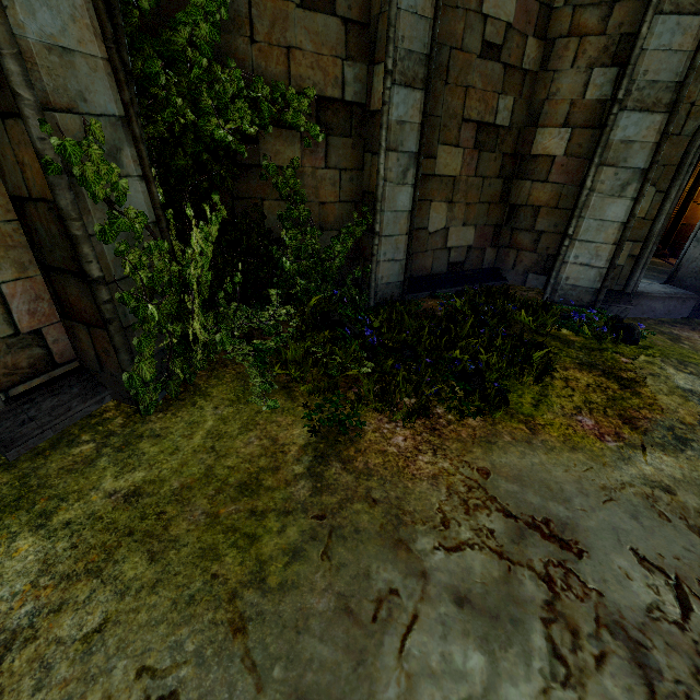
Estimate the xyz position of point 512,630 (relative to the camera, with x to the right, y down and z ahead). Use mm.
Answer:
(934, 1613, 2012)

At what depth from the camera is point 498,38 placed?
565 cm

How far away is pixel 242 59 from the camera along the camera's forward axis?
13.5 ft

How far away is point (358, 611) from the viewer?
6.65 ft

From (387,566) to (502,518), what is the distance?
3.22ft

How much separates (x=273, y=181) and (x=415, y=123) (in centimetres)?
218

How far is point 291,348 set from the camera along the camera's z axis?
354 centimetres

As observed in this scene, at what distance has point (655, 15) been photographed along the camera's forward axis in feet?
16.7

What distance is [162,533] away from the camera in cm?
239

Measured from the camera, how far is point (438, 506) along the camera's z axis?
267cm

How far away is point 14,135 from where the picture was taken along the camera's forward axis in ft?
8.08

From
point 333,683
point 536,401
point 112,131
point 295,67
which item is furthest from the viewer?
point 295,67

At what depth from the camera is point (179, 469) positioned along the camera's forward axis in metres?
2.85

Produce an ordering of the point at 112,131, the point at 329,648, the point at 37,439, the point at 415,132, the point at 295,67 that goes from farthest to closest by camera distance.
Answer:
1. the point at 415,132
2. the point at 295,67
3. the point at 37,439
4. the point at 112,131
5. the point at 329,648

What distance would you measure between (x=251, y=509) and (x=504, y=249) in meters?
7.23

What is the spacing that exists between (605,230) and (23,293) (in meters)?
8.11

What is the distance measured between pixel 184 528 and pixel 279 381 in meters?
1.75

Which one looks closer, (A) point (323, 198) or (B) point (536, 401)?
(B) point (536, 401)

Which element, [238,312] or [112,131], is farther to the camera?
[238,312]

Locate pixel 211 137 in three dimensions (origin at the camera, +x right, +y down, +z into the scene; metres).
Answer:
(-1.58, -2.43, 4.00)

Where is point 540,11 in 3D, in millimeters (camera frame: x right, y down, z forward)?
(3185, -5648, 5840)

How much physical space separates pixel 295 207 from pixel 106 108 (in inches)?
99.3

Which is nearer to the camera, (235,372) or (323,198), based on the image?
(235,372)
